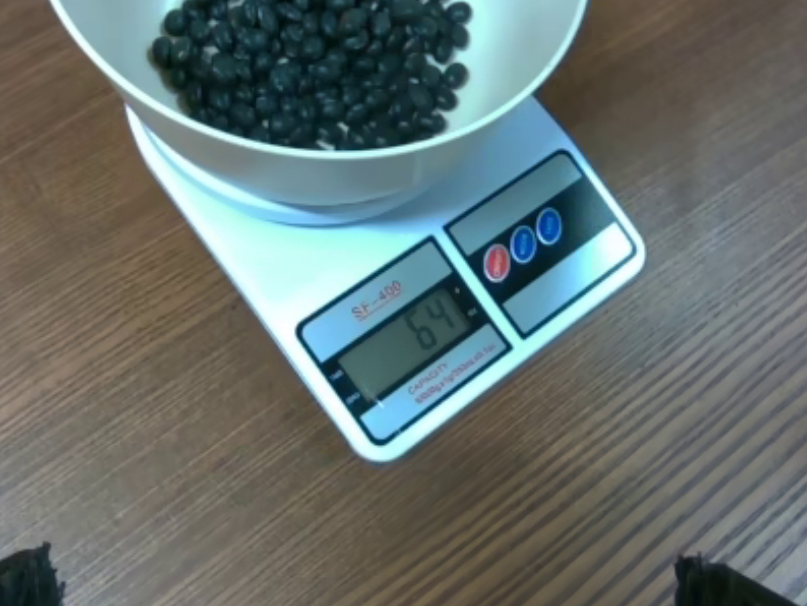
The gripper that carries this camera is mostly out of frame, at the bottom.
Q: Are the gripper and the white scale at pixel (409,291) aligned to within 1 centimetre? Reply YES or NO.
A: NO.
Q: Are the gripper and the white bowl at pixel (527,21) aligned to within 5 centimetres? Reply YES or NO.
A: NO.
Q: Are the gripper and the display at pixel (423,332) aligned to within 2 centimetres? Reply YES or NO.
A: NO.
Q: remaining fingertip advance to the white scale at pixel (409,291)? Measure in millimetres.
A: About 172 millimetres.
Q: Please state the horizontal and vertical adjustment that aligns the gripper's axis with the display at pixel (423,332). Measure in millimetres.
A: 16 millimetres to the right and 32 millimetres down.
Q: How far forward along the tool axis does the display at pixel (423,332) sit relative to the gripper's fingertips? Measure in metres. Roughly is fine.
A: About 0.16 metres.
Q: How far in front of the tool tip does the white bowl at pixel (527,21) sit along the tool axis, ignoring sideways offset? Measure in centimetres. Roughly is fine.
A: About 19 centimetres.
